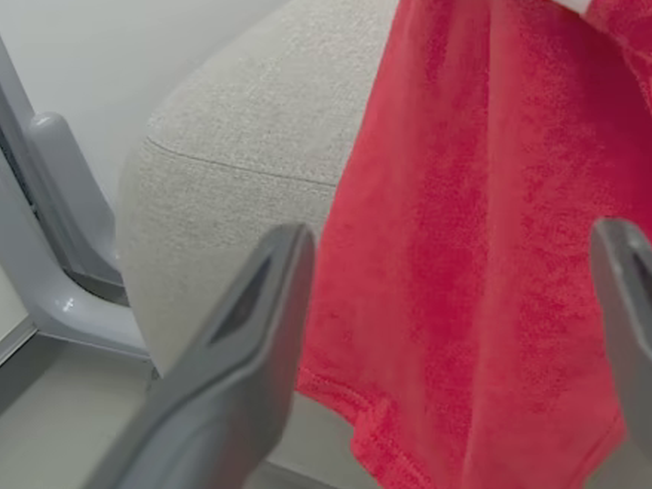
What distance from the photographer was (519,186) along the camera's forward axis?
0.556 ft

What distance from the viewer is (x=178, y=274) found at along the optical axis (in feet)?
1.448

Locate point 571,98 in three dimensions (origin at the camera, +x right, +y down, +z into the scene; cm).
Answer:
(5.6, -3.3, 15.8)

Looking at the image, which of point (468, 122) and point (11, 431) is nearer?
point (468, 122)

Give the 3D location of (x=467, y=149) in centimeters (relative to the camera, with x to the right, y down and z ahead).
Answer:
(4.1, -2.8, 20.7)

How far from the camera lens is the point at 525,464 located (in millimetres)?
197

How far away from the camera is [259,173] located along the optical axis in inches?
15.56

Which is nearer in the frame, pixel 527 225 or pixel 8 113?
pixel 527 225

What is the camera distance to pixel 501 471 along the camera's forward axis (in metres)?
0.202

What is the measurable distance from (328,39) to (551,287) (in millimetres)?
314

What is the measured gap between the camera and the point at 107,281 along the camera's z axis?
807mm

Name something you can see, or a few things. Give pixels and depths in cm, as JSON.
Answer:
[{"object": "cloth", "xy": [563, 167], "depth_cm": 16.2}]

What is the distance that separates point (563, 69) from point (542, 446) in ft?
0.332

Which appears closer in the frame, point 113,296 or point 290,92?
point 290,92

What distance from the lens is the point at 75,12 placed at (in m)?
0.727

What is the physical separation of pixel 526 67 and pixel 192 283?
306 millimetres

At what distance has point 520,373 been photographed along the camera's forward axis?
18.4 centimetres

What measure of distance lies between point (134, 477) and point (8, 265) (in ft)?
2.302
